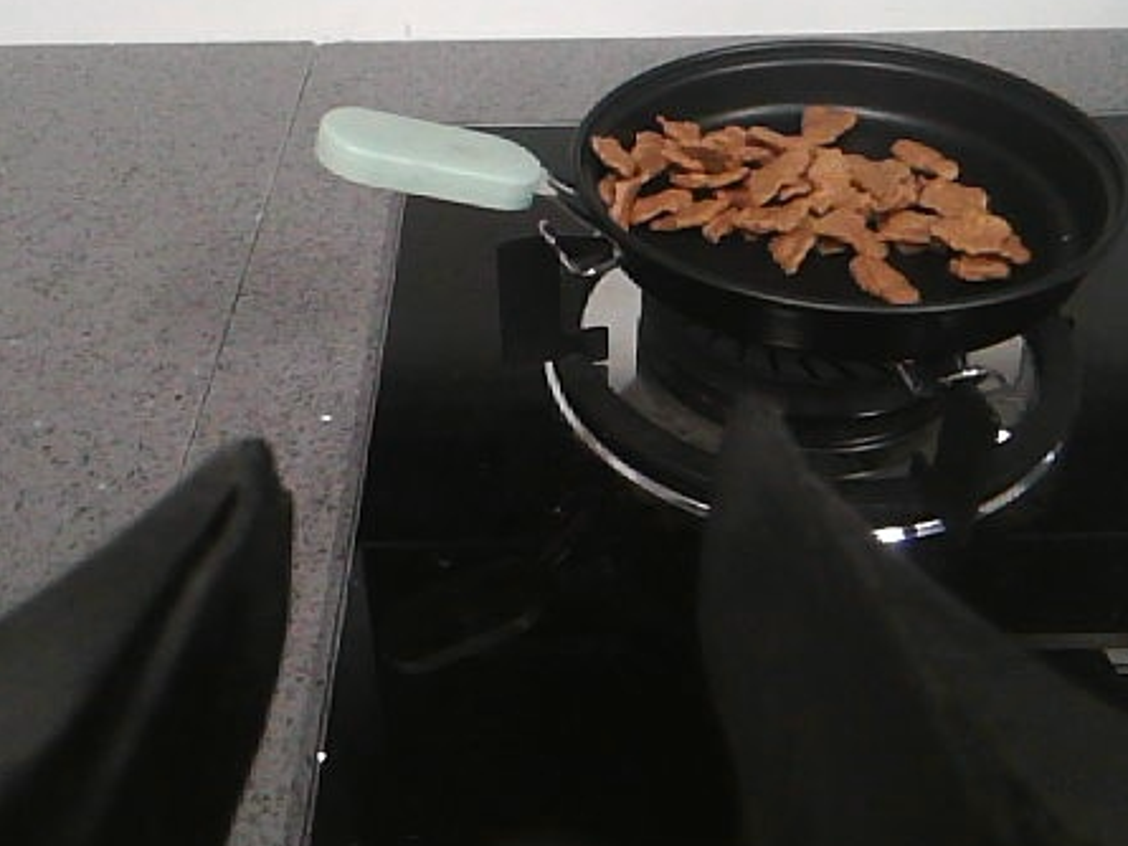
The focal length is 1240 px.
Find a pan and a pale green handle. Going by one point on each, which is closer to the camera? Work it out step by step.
Pan: at (1053, 170), depth ≈ 40.6 cm
Pale green handle: at (386, 150), depth ≈ 34.0 cm
Depths: 34.0 < 40.6
Answer: pale green handle
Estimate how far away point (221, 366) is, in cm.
45.0
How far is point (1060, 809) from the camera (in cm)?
6.6
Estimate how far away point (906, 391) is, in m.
0.38
